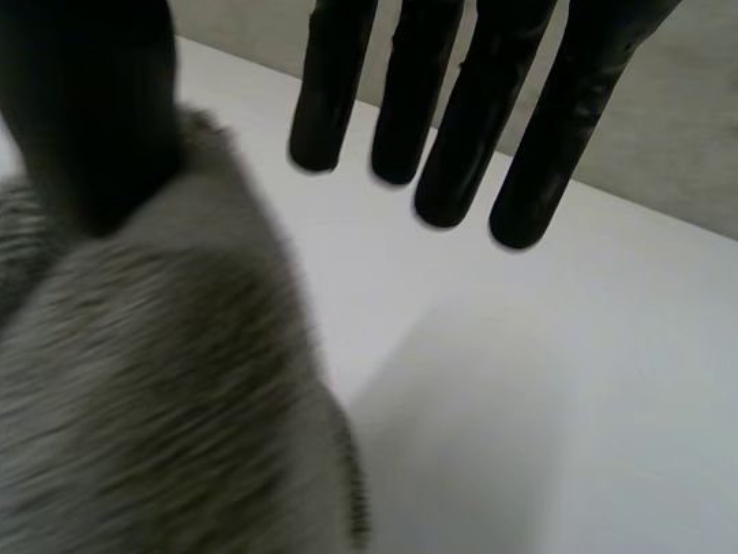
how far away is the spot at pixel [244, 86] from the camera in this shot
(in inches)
27.6 in

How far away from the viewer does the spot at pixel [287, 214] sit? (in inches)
19.2 in

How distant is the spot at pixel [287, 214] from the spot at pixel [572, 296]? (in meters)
0.260 m

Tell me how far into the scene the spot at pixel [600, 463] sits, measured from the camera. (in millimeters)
347 mm

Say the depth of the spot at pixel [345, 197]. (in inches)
20.7 in

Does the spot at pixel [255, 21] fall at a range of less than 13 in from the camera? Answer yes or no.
no

